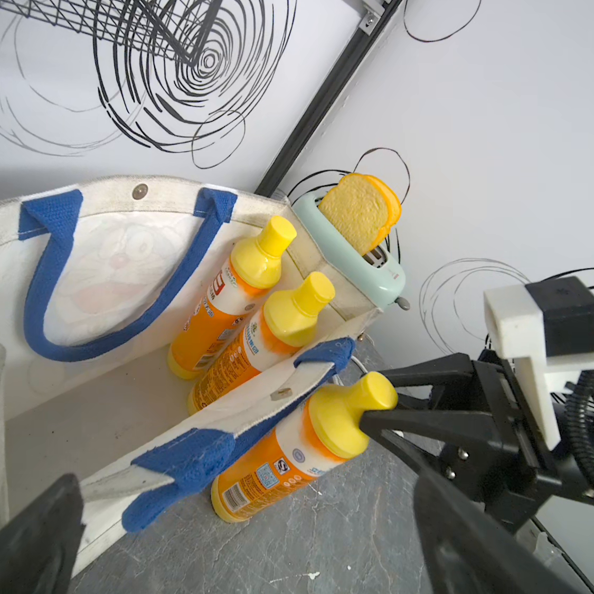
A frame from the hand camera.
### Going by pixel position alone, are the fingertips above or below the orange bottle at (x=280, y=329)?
The fingertips appear below the orange bottle at (x=280, y=329) in the picture.

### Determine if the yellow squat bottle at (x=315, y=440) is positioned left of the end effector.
No.

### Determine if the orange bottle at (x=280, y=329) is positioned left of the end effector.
No.

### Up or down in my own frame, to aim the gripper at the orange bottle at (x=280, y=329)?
You'd move down.

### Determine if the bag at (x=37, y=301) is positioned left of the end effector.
Yes.

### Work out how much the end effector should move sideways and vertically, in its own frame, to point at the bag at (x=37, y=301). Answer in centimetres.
Move 14.4 cm left and 3.2 cm down.

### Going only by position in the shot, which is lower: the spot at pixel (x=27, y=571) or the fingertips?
The spot at pixel (x=27, y=571) is lower in the shot.

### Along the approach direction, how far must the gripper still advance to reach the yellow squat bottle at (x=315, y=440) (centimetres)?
Roughly 12.7 cm.

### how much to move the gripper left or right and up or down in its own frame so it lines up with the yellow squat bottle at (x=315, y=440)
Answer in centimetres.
You'd move 5.2 cm right and 13.1 cm down.

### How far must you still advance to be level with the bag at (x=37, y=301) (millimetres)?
151 mm or so.

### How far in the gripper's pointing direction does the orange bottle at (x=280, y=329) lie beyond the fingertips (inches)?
Roughly 7.7 in.

